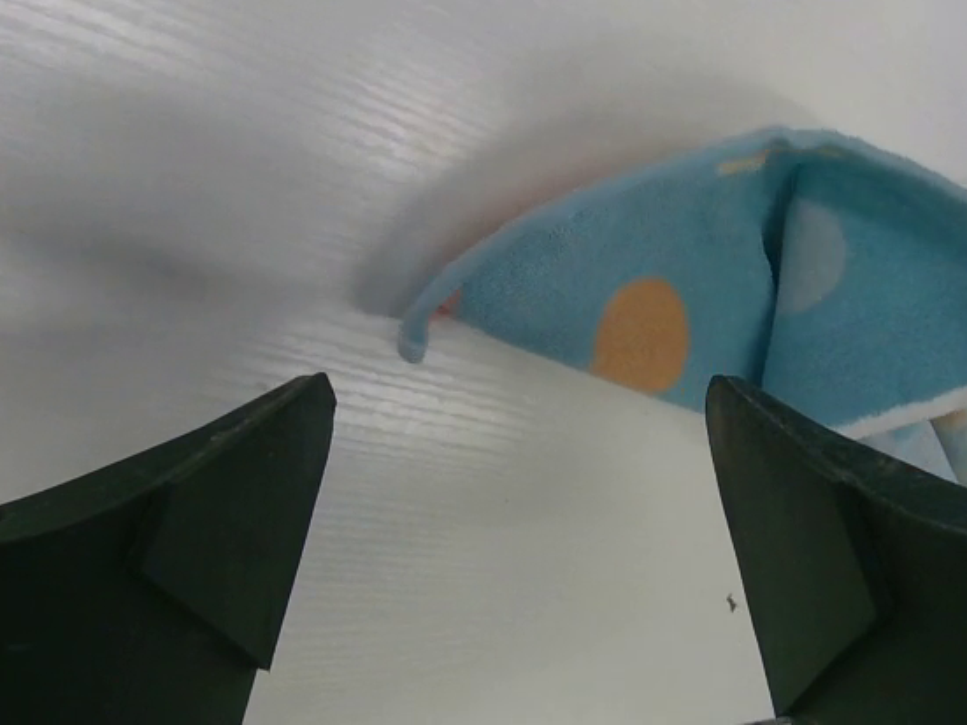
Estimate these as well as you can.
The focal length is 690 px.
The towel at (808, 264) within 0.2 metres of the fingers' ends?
yep
